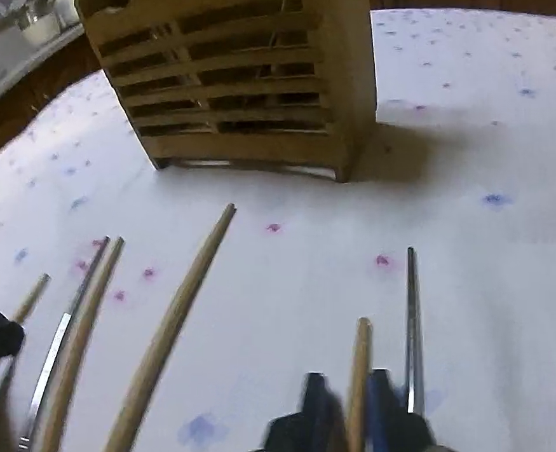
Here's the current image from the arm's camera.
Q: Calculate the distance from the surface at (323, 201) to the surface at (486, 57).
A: 21.6cm.
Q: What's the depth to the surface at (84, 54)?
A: 125.2cm.
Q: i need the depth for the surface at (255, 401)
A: 12.4cm.
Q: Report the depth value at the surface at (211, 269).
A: 17.4cm.
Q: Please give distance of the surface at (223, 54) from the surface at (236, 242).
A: 8.9cm.
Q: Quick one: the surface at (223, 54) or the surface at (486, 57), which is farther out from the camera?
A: The surface at (486, 57).
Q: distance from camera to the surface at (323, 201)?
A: 18.6cm.
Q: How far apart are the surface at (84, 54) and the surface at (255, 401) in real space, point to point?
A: 152.9cm.
